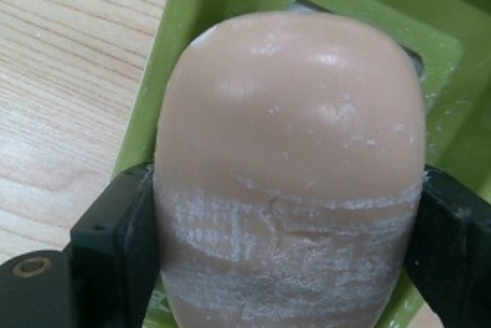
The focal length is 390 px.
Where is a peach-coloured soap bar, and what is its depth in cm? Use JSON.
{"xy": [290, 159], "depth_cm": 6.6}
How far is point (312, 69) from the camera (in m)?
0.064
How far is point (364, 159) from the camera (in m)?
0.067
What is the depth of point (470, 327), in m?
0.071
